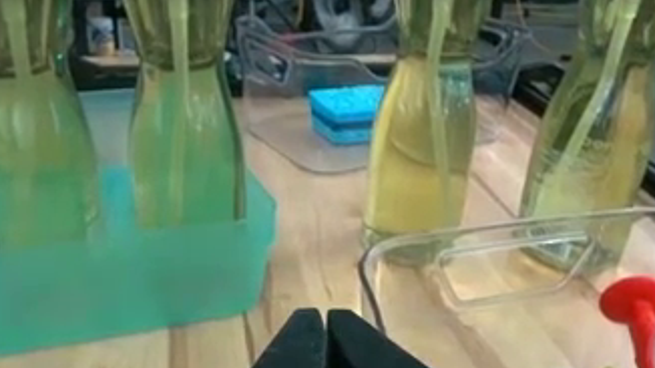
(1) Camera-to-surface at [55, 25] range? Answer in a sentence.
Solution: Its depth is about 12.5 inches.
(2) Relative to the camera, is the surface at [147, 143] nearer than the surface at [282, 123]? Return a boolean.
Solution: true
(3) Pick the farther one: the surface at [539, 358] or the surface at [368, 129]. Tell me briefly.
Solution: Probably the surface at [368, 129].
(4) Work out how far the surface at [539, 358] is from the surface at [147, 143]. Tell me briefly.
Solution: approx 9.7 inches
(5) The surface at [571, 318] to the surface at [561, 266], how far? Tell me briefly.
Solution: Close to 2.1 inches.
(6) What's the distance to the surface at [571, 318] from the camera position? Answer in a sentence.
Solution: The depth is 16.0 inches.
